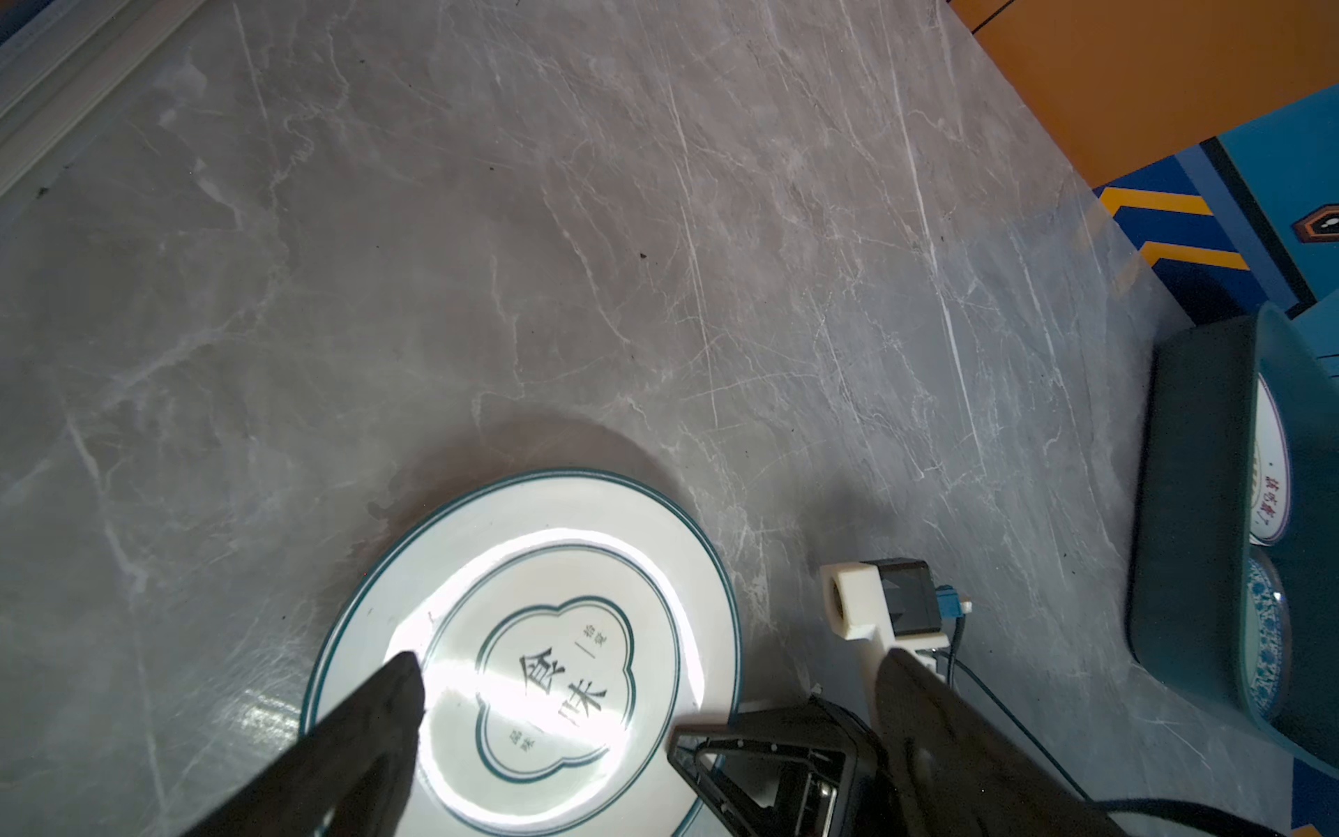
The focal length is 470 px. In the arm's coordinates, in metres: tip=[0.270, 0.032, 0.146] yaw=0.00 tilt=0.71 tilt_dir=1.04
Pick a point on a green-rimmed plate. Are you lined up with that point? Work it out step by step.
Green-rimmed plate: pixel (555, 597)
Going straight down, the gripper lands at: (532, 569)
Gap right in the image: about 0.011 m
Gap up in the image: about -0.012 m
Image right, in the arm's axes = (cos(yaw), sin(yaw)) = (cos(0.00), sin(0.00)) = (1.000, 0.000)
Image up, in the arm's axes = (-sin(yaw), cos(yaw)) = (0.000, 1.000)
Move = gap right * image right + gap up * image up = 0.011 * (1.000, 0.000) + (-0.012) * (0.000, 1.000) = (0.011, -0.012) m
New position = tip + move = (0.270, 0.032) + (0.011, -0.012) = (0.281, 0.020) m
Distance to move = sqrt(0.011^2 + (-0.012)^2) = 0.016 m
Lined up (within 0.02 m)? 0.016 < 0.02, so yes
